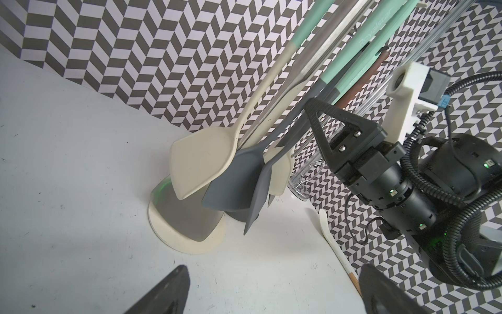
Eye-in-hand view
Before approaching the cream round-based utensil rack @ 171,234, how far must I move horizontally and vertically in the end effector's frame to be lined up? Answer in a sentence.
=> The in-plane displacement from the gripper axis to the cream round-based utensil rack @ 171,234 amounts to 14.8 centimeters left and 11.9 centimeters down.
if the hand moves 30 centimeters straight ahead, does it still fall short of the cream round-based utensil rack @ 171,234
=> No
